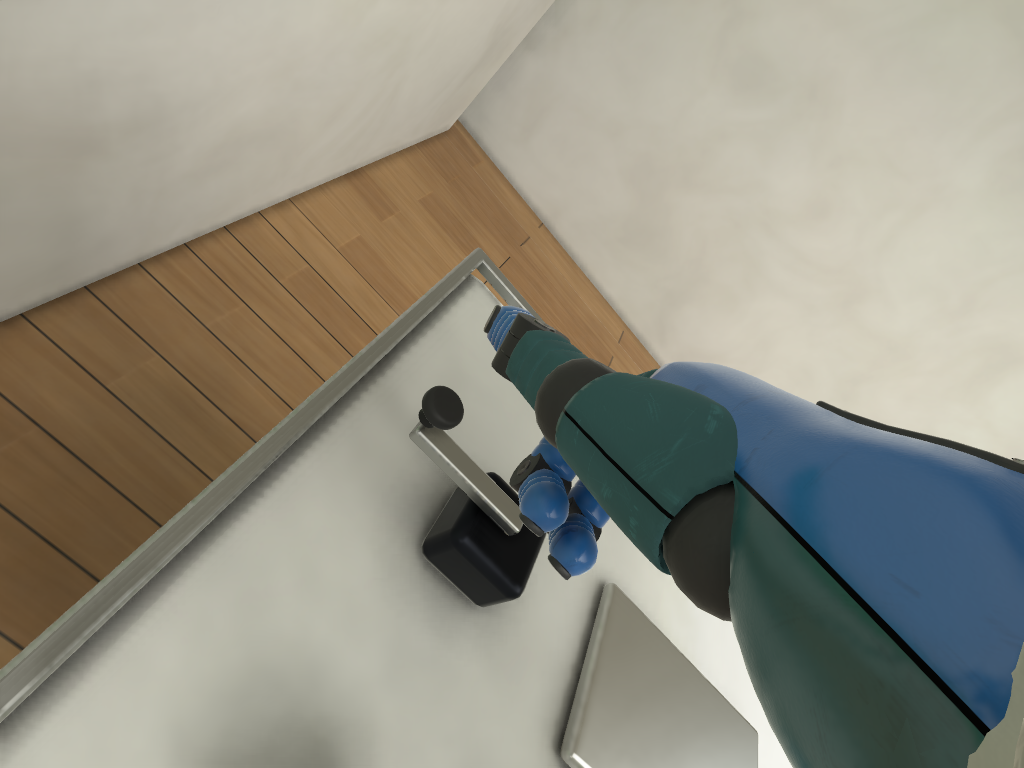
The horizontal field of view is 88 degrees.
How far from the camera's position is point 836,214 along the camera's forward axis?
2204 millimetres

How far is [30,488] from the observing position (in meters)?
0.936

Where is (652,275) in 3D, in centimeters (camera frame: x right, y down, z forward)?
(70.0, -54.1, 263.5)

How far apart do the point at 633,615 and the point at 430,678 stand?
8.39 inches

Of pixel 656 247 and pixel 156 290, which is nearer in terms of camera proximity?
pixel 156 290

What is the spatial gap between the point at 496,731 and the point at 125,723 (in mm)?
217

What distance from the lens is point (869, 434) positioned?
73mm

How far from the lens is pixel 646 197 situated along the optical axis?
2438 millimetres

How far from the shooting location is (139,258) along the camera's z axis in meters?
1.217

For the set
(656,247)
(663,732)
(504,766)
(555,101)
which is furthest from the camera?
(656,247)

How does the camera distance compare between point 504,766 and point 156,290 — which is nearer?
point 504,766

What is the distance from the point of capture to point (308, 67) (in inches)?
42.77

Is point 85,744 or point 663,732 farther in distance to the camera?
point 663,732

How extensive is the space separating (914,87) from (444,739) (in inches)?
98.98

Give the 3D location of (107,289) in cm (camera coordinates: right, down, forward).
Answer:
(-88.9, -20.8, 116.2)

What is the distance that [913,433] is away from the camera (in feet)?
0.248

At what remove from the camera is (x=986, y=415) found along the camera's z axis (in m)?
2.436

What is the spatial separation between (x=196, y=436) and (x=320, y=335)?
0.442 meters

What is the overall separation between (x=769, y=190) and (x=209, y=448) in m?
2.277

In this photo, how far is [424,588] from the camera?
0.364 meters

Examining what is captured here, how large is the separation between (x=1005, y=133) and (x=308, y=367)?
8.179ft

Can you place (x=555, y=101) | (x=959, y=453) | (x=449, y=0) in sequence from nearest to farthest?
1. (x=959, y=453)
2. (x=449, y=0)
3. (x=555, y=101)

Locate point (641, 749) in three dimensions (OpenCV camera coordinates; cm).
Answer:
(10.2, 28.8, 41.6)
